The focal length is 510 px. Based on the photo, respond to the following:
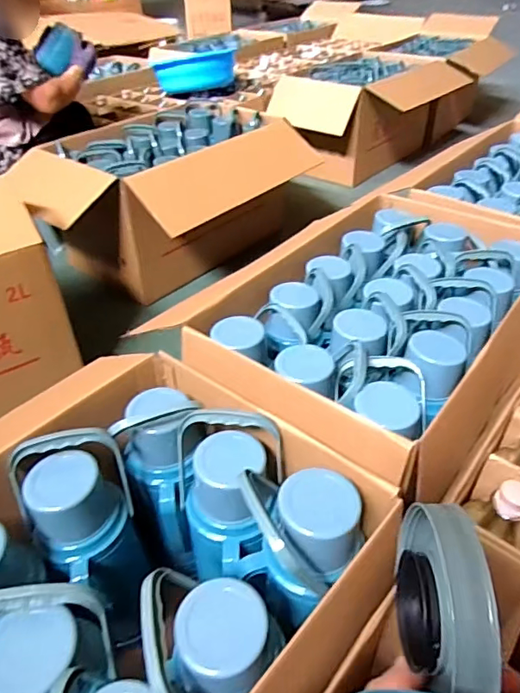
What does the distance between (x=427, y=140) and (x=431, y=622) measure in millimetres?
2564

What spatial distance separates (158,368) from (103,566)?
27.9 cm

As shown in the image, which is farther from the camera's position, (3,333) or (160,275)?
(160,275)

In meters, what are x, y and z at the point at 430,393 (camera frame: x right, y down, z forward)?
(0.263, 0.072, 0.794)

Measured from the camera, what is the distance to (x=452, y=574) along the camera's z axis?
29.1cm

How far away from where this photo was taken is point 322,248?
109.6cm

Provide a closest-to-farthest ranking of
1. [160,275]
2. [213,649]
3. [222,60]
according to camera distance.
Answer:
[213,649] → [160,275] → [222,60]

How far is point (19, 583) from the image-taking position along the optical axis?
1.953 feet

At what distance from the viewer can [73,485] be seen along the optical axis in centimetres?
64.0

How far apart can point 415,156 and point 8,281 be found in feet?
6.886

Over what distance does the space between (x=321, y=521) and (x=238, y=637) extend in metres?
0.140

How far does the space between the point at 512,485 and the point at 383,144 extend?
185.7 centimetres

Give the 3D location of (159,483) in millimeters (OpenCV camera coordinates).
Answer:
(-143, 197, 739)

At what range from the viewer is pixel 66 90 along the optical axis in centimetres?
155.4

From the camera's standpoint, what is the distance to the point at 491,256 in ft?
3.164

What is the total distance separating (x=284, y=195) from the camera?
1804 mm

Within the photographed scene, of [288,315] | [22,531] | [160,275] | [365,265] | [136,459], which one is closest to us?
[22,531]

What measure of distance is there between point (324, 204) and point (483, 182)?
68.0cm

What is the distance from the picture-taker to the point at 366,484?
1.958ft

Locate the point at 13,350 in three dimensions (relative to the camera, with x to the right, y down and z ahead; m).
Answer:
(-0.535, 0.008, 1.118)

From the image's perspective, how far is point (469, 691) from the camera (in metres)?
0.271

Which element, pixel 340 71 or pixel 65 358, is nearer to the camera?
pixel 65 358
